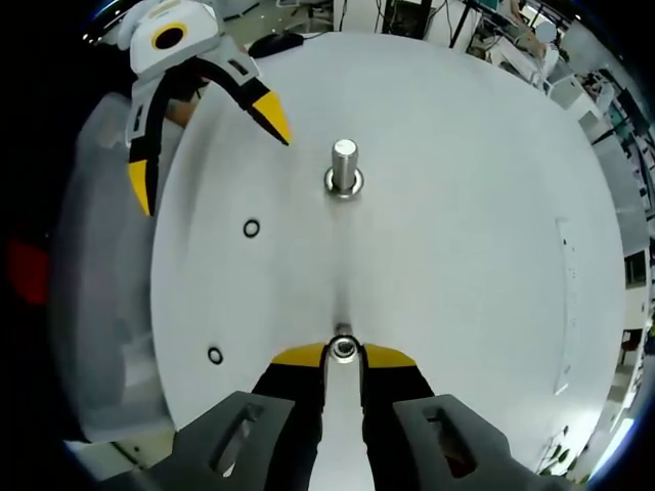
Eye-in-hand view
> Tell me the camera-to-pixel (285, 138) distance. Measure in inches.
6.2
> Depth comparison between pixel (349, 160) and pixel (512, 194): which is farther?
pixel (512, 194)
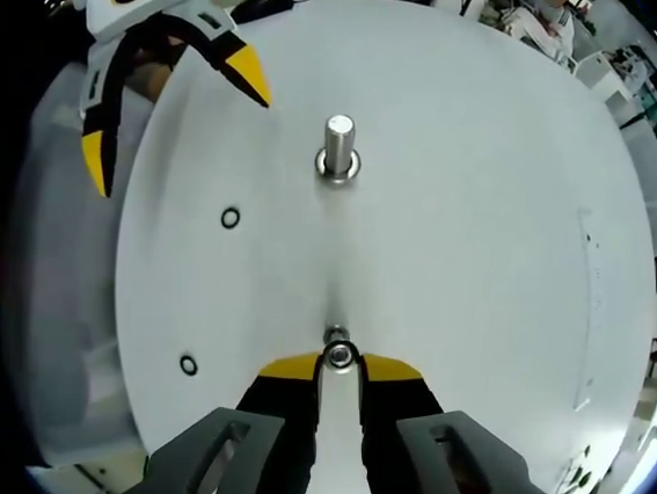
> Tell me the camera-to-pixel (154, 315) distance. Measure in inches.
7.0
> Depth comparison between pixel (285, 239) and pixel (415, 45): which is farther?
pixel (415, 45)
